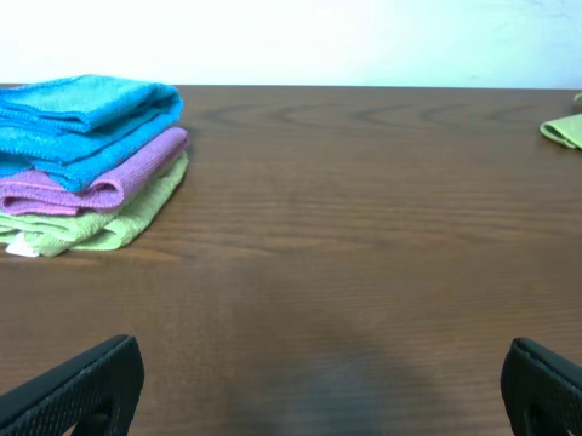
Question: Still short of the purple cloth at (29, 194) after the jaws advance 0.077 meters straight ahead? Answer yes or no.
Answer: yes

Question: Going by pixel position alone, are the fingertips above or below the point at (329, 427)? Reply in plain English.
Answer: The fingertips appear above the point at (329, 427) in the frame.

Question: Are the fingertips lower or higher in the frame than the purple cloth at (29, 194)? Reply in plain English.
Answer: In the frame, the fingertips appear lower than the purple cloth at (29, 194).

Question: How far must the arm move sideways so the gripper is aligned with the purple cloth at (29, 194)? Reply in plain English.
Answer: For the fingers to line up with the purple cloth at (29, 194), the hand should shift 0.208 meters to the left.

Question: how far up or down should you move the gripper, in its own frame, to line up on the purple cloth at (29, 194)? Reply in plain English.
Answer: The up/down move of the end effector in its own frame that lines it up with the purple cloth at (29, 194) is 0.035 meters down.

